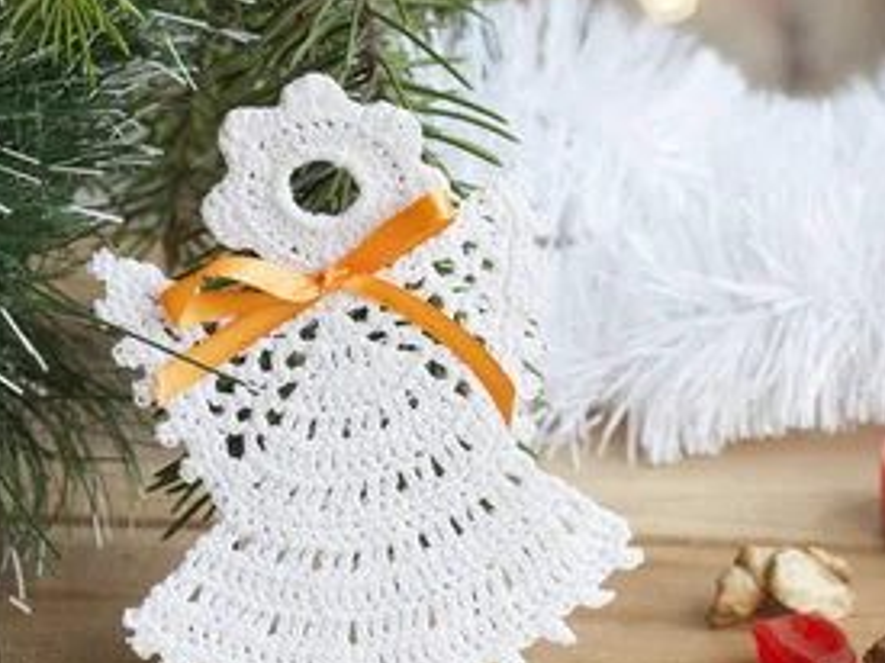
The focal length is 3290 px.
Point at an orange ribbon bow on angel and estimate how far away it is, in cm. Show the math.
Position in the image: (300, 291)
Opposite edges: (168, 313), (471, 333)
Size in pixels = √((471 − 168)² + (333 − 313)²) = 304 px
Physical size ≈ 5.7 cm
Distance from the camera = focal length × physical size / size in pixels = 3290 × 5.7 / 304 = 61.7 cm
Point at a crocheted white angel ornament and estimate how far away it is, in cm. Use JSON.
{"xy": [352, 429], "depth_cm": 62.7}
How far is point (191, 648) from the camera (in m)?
0.618
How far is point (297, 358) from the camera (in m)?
0.631
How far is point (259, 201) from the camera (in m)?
0.618
